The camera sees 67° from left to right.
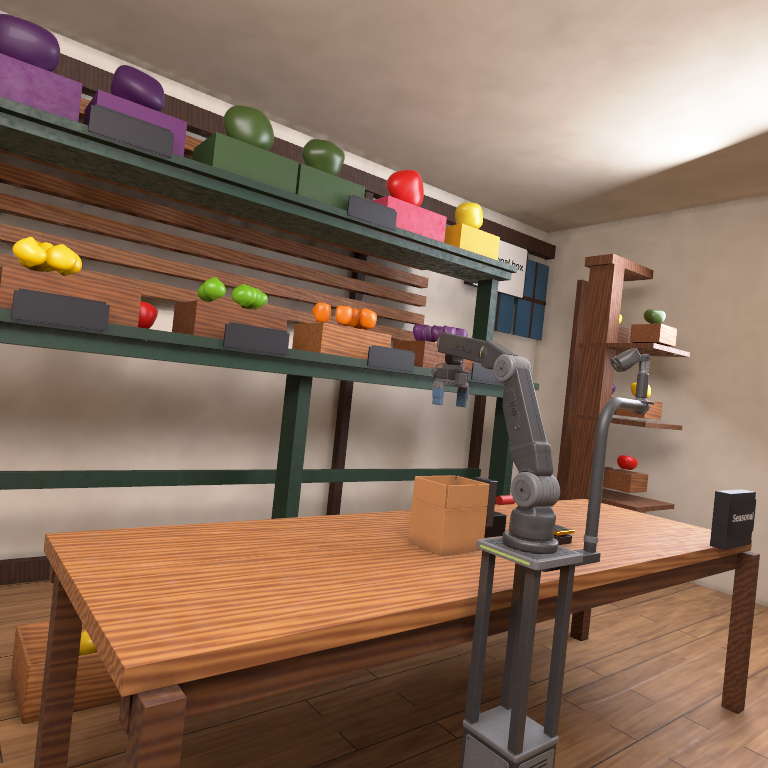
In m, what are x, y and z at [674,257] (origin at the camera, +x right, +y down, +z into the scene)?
(2.429, -1.058, 4.847)

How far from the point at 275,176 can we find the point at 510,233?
2.976 m

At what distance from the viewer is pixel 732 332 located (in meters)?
4.446

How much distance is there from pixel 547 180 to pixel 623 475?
2314 millimetres

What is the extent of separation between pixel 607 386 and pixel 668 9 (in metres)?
2.433

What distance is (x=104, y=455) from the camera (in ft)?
11.295

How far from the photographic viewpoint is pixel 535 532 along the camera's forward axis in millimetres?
1380

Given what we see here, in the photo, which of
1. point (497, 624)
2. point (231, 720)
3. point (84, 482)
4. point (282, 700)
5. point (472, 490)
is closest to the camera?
point (497, 624)

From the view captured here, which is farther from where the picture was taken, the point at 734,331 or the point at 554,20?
the point at 734,331

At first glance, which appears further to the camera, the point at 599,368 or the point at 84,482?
the point at 599,368

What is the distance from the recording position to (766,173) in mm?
3981

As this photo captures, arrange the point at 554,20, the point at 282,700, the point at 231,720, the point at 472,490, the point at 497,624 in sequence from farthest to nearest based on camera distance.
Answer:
1. the point at 554,20
2. the point at 282,700
3. the point at 231,720
4. the point at 472,490
5. the point at 497,624

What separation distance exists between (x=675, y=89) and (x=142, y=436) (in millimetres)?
3609

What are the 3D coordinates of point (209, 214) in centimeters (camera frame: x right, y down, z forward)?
(-112.7, -109.4, 374.3)

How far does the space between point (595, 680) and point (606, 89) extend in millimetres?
3030

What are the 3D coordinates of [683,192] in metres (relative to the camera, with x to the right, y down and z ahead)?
(2.309, -1.476, 4.469)

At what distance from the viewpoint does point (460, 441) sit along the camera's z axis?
17.365 ft

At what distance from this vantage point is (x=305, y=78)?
336.7cm

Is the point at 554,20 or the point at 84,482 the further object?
the point at 84,482

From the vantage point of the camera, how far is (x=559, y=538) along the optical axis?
2143 millimetres

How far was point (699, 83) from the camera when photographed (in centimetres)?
300.2

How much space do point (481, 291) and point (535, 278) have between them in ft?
5.570

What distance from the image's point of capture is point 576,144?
151.39 inches
